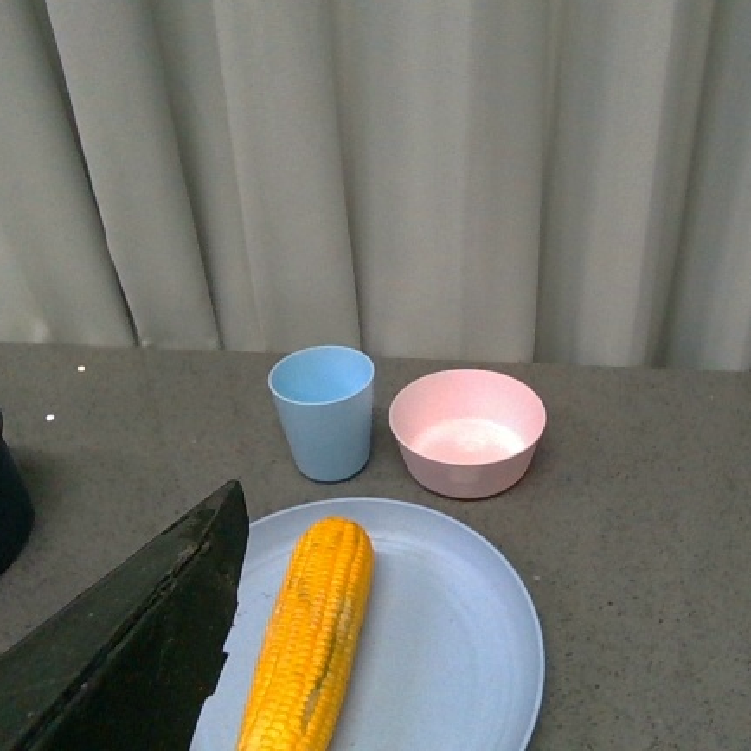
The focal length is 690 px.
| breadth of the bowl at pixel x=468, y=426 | 4.6 inches |
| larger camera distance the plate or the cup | the cup |
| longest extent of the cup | 4.1 inches |
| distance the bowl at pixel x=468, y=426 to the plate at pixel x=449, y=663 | 8.7 inches |
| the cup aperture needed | 2.6 inches |
